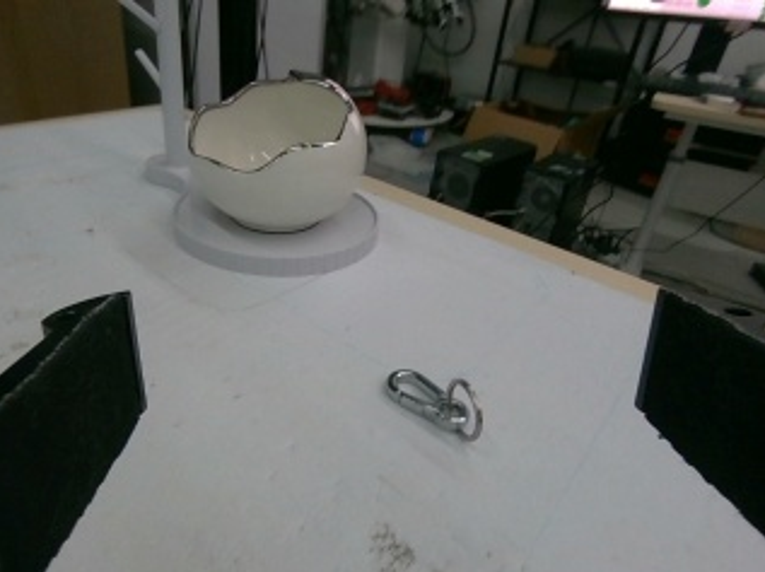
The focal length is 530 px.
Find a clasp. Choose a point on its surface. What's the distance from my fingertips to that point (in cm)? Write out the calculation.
Where the fingertips would meet: at (373, 319), depth ≈ 11.2 cm
Clasp: at (435, 401), depth ≈ 27.0 cm
Ahead = object depth − fingertip depth = 27.0 − 11.2 = 15.8 cm
Right of the fingertips ≈ 4.4 cm
Down from the fingertips ≈ 5.2 cm
Distance = √(ahead² + right² + down²) = √(15.8² + 4.4² + 5.2²) = 17.2 cm
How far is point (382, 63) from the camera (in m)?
3.09
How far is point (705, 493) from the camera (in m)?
0.24
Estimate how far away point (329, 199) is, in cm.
37.9
